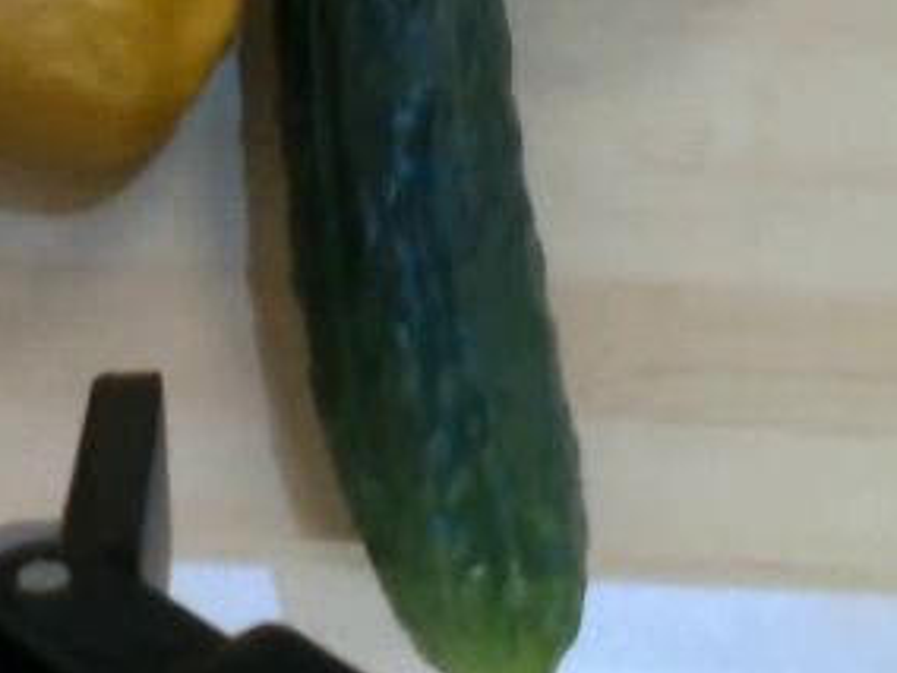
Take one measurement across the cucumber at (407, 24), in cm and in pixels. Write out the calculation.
True size ≈ 3.6 cm
Edges: (277, 39), (503, 14)
Size in pixels = √((503 - 277)² + (39 - 14)²) = 227 px
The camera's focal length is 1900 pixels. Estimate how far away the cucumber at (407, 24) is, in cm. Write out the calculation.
Depth = focal length × true size / size in pixels = 1900 × 3.6 / 227 = 30.1 cm
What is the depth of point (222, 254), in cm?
31.9
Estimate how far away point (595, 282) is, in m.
0.321
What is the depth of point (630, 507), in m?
0.308
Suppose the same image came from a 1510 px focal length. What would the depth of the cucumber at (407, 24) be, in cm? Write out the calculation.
Depth = focal length × true size / size in pixels = 1510 × 3.6 / 227 = 23.9 cm
